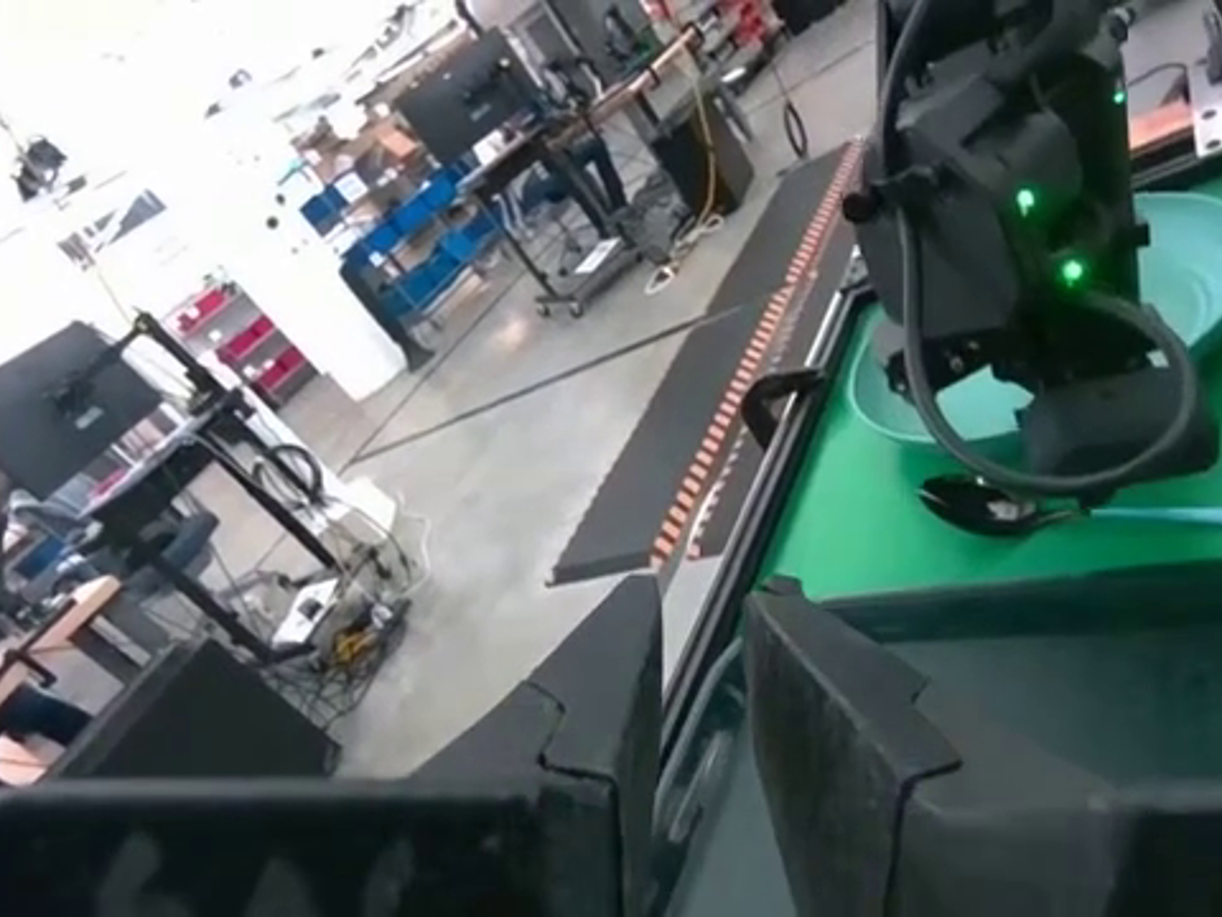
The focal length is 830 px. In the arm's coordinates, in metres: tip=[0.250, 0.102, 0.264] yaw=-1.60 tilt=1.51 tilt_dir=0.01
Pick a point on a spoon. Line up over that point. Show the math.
Spoon: at (1154, 513)
Going straight down, the gripper lands: below the picture
Gap right in the picture ≈ 0.144 m
Gap up in the picture ≈ 0.272 m
Picture right, in the arm's axes = (cos(yaw), sin(yaw)) = (cos(-1.60), sin(-1.60)) = (-0.029, -1.000)
Picture up, in the arm's axes = (-sin(yaw), cos(yaw)) = (1.000, -0.029)
Move = gap right · picture right + gap up · picture up = 0.144 · (-0.029, -1.000) + 0.272 · (1.000, -0.029) = (0.268, -0.152) m
Target = tip + move = (0.250, 0.102) + (0.268, -0.152) = (0.518, -0.050) m
Length of the move = √(0.268² + (-0.152)²) = 0.308 m
Lined up to begin with (within 0.02 m)? 0.308 ≥ 0.02, so no
